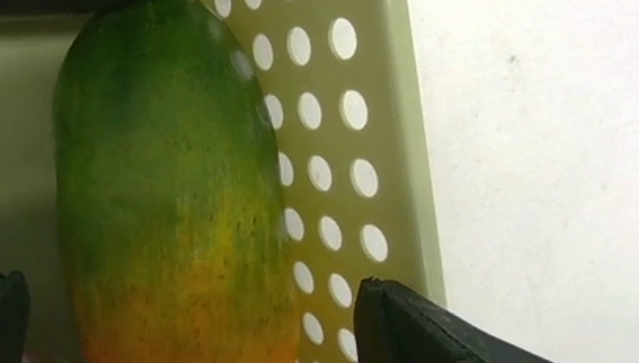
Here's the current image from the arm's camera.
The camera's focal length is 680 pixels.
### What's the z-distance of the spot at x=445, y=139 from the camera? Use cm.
approximately 25.8 cm

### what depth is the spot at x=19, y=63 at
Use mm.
approximately 170 mm

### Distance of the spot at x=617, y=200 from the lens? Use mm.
approximately 315 mm

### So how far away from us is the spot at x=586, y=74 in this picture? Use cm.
approximately 29.6 cm

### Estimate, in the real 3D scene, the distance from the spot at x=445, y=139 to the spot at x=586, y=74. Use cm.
approximately 7.7 cm

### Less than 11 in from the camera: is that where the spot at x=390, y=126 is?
yes

